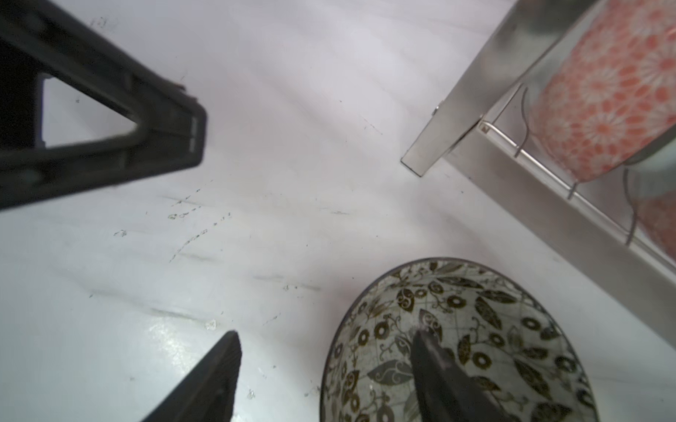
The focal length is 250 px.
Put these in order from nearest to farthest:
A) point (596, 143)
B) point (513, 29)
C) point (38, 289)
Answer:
point (513, 29)
point (596, 143)
point (38, 289)

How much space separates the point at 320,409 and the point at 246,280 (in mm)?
88

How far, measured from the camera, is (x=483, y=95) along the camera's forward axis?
11.8cm

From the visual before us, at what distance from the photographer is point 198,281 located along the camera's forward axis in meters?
0.162

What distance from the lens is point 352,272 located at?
17.4 cm

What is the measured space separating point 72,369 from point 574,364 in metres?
0.267

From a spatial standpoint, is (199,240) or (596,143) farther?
(199,240)

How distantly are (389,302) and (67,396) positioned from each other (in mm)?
196

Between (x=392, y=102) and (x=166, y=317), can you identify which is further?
(x=392, y=102)

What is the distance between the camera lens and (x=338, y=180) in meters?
0.189

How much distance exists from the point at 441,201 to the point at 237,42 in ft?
0.707

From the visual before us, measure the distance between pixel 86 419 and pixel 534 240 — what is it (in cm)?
31.0

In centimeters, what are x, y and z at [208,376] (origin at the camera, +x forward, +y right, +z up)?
(7.0, -3.7, -4.4)

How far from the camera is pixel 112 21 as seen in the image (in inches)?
8.03

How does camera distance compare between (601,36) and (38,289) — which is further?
(38,289)

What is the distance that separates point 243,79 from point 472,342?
0.800 ft

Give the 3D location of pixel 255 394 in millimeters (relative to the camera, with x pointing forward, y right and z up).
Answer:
(150, -50, -104)

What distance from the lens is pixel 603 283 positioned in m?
0.190

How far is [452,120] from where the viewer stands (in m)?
0.138

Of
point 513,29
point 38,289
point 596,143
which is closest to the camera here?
point 513,29

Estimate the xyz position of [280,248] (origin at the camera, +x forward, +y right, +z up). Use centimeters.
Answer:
(17.2, -4.1, -2.5)

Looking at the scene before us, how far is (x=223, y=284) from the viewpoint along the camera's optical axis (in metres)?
0.163

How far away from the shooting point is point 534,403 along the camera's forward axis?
13.1cm
